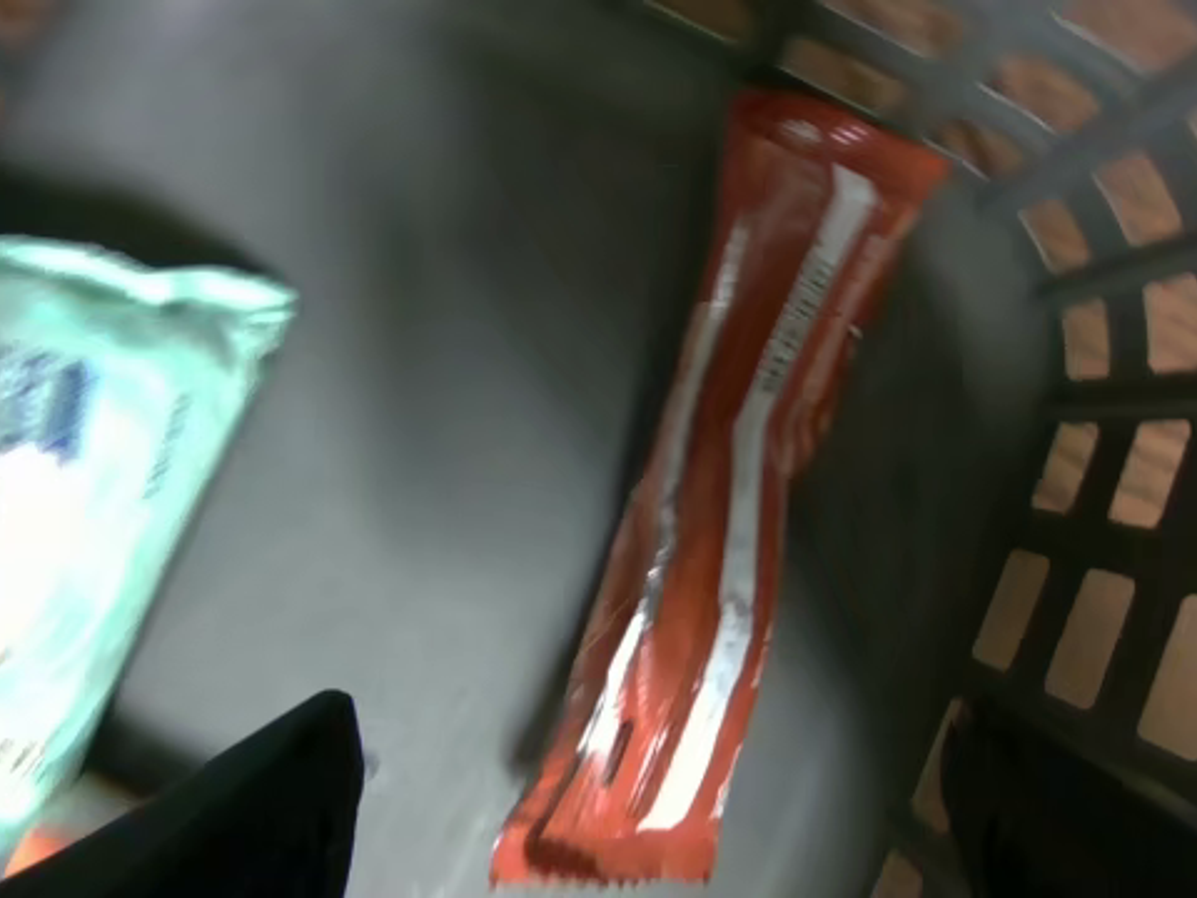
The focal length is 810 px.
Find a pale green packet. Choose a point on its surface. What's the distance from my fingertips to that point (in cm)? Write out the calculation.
Where the fingertips would meet: at (641, 737), depth ≈ 9.5 cm
Pale green packet: at (58, 362), depth ≈ 14.1 cm
Ahead = object depth − fingertip depth = 14.1 − 9.5 = 4.6 cm
Right of the fingertips ≈ -10.3 cm
Down from the fingertips ≈ -4.9 cm
Straight-line distance = √(ahead² + right² + down²) = √(4.6² + (-10.3)² + (-4.9)²) = 12.3 cm
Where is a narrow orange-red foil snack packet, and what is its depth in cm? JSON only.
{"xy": [829, 183], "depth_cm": 18.4}
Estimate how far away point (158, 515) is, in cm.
16.0
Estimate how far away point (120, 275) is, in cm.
15.4
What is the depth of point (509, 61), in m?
0.185
